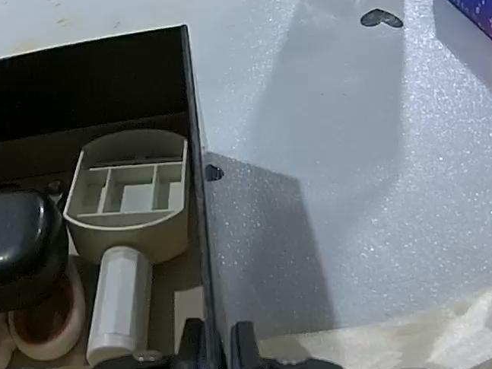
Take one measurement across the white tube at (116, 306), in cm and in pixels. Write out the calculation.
Actual span ≈ 1.9 cm
Opposite edges: (93, 305), (149, 309)
Span in the image = √((149 - 93)² + (309 - 305)²) = 56 px
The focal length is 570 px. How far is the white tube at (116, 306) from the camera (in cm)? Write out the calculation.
Depth = focal length × actual span / span in the image = 570 × 1.9 / 56 = 19.3 cm
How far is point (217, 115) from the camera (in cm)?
28.9
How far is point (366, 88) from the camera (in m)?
0.29
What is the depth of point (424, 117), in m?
0.27
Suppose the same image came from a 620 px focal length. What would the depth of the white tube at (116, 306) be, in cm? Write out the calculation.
Depth = focal length × actual span / span in the image = 620 × 1.9 / 56 = 21.0 cm
